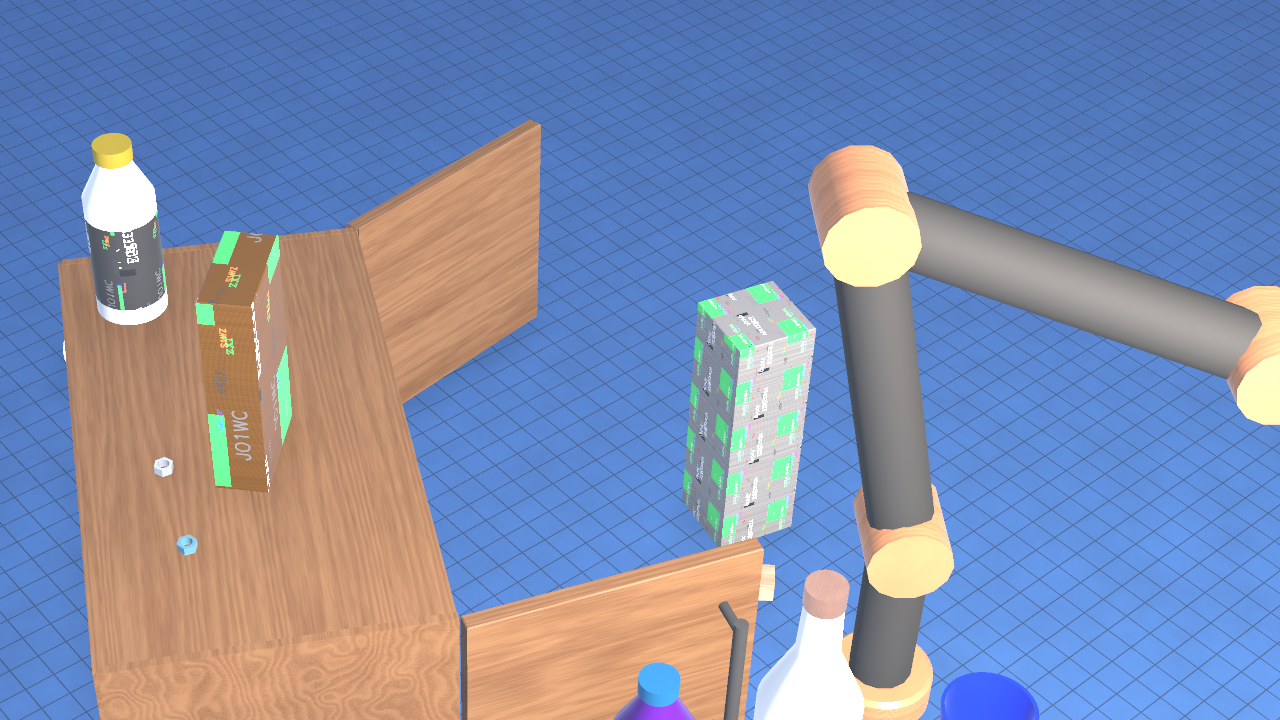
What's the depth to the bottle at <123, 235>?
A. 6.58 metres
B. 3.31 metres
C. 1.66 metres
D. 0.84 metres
C
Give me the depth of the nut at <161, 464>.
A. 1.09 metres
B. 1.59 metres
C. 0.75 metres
B
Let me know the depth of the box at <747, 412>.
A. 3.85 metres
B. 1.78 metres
B
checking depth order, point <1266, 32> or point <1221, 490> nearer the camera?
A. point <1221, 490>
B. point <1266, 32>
A
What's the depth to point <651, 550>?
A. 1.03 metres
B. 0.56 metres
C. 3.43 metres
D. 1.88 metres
D
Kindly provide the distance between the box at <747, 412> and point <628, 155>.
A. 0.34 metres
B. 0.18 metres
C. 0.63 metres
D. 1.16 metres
C
